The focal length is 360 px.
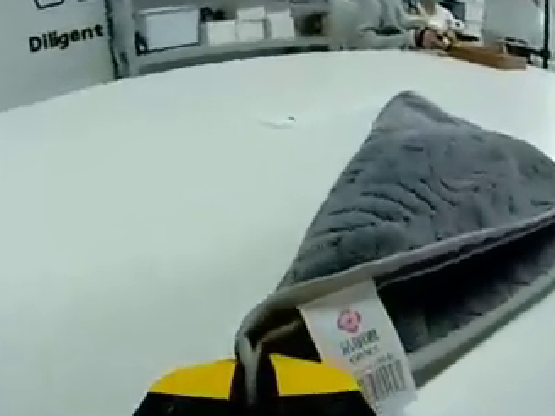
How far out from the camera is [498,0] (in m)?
4.427

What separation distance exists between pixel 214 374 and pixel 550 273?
7.49 inches

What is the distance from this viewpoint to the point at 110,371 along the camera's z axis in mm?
132

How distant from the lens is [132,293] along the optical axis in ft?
0.577

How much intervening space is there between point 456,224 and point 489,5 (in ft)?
21.661

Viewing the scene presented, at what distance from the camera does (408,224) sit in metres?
0.172

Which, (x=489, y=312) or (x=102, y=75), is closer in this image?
(x=489, y=312)

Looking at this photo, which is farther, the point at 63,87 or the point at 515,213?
the point at 63,87

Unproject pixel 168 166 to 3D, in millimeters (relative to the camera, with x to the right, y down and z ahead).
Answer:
(-101, -39, 322)

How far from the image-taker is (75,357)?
13.6cm

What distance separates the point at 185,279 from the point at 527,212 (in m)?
0.212

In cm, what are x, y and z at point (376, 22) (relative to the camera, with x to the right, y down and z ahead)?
(47.9, -85.7, 147.4)

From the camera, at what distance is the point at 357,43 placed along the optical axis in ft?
5.118

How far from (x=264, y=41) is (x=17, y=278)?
2.508 meters

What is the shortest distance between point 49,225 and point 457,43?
160.7 cm

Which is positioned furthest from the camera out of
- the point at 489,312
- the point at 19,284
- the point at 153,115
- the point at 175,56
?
the point at 175,56

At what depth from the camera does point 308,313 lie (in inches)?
4.62

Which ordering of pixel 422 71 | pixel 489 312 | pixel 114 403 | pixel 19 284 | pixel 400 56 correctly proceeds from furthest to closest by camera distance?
pixel 400 56 > pixel 422 71 > pixel 19 284 > pixel 489 312 > pixel 114 403

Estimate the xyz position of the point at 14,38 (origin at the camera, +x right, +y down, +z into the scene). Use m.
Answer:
(-1.693, -1.114, 1.673)

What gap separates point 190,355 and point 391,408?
0.086 meters

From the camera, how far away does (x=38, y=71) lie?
189.0cm

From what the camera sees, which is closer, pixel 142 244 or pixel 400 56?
pixel 142 244

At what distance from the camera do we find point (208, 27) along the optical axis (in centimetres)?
217.3
